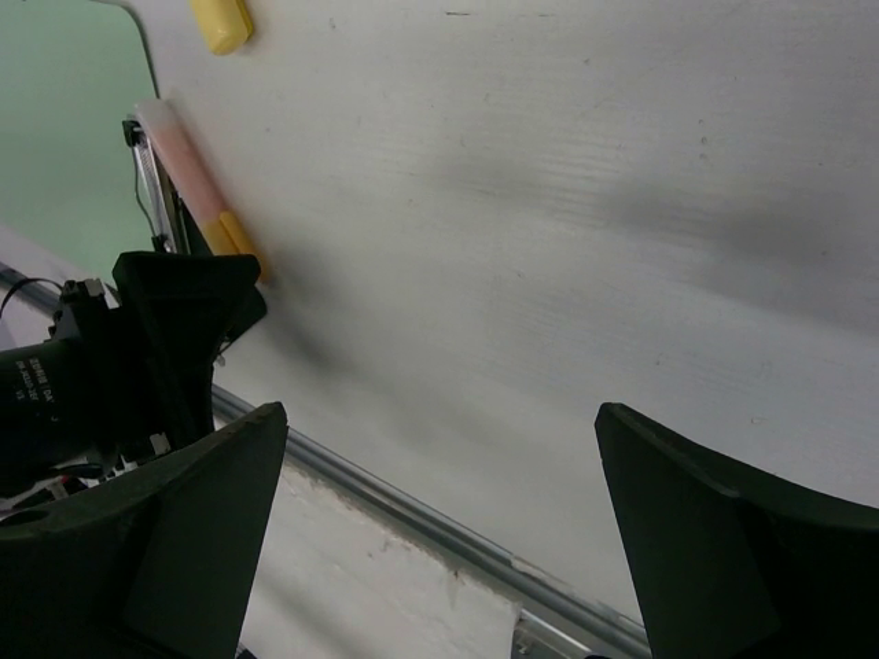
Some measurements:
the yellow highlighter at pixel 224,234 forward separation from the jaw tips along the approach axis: 173 millimetres
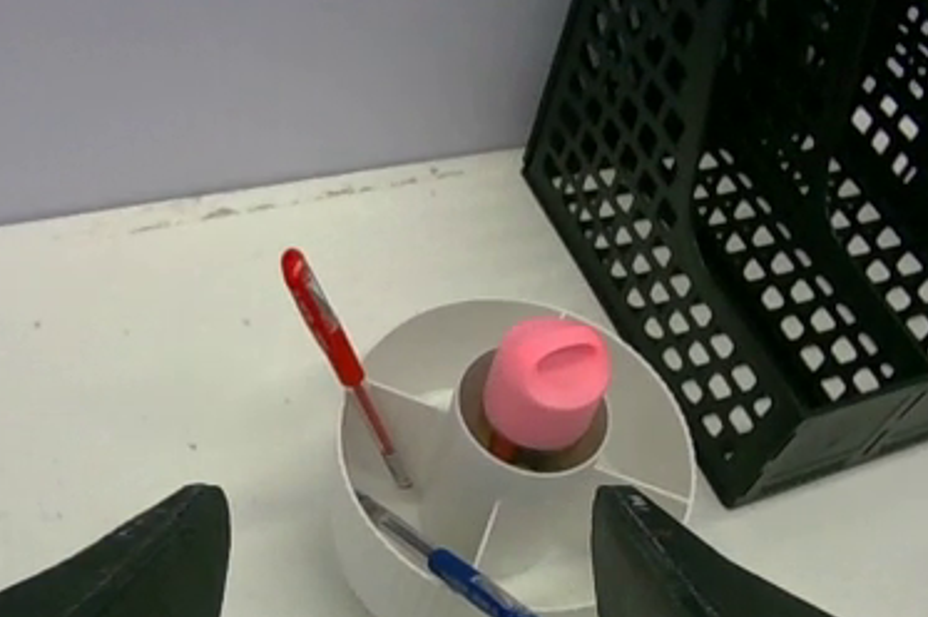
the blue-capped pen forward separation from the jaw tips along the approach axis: 92 millimetres
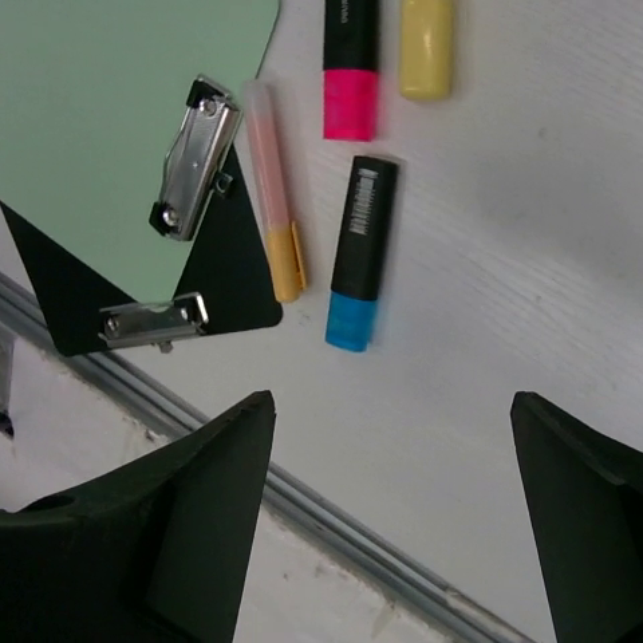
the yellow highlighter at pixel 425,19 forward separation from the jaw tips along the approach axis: 167 millimetres
